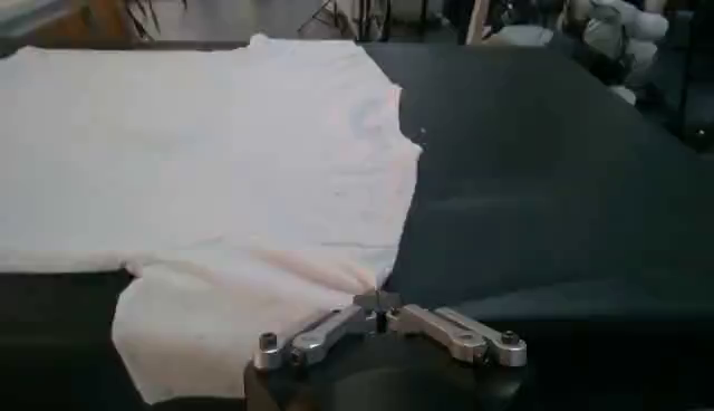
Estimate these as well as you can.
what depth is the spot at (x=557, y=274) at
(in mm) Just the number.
291
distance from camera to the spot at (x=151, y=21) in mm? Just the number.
3317
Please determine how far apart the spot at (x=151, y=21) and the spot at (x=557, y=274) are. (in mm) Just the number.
4087
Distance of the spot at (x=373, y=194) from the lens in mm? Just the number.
350
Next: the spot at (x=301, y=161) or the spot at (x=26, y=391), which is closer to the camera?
spot at (x=26, y=391)
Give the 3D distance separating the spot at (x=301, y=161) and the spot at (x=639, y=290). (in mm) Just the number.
322
